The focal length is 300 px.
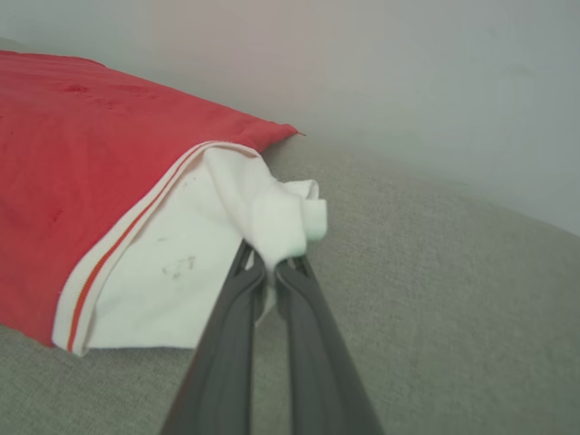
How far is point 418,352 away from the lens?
19.0 cm

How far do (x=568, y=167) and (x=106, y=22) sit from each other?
0.76 metres

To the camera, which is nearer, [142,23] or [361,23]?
[361,23]

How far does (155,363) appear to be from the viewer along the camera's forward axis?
6.14 inches

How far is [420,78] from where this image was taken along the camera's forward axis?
15.68 inches

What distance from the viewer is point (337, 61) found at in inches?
16.36

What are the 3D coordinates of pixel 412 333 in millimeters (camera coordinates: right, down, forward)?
(79, 76, 198)

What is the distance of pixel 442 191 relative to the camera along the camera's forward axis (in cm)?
30.5

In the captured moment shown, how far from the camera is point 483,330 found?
0.21 m

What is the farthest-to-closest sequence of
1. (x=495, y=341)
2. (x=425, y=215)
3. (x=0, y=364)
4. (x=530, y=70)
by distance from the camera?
(x=530, y=70) > (x=425, y=215) > (x=495, y=341) > (x=0, y=364)

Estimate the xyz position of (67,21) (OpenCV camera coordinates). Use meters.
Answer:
(-0.420, -0.373, 0.506)

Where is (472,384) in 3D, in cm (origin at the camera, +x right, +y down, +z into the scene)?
(11.2, 10.2, 18.5)

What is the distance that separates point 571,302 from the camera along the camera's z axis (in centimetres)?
24.3

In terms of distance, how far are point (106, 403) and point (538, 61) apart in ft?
1.67

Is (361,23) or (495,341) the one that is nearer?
(495,341)

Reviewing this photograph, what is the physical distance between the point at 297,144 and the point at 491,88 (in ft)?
0.88

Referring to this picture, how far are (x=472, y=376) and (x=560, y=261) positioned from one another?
0.17 metres

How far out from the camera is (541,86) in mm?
359

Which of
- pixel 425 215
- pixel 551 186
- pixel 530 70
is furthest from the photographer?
pixel 551 186

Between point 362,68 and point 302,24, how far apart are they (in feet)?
0.33

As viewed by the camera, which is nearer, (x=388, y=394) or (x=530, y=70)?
(x=388, y=394)

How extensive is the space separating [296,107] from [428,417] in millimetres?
438

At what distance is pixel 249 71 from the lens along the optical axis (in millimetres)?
467
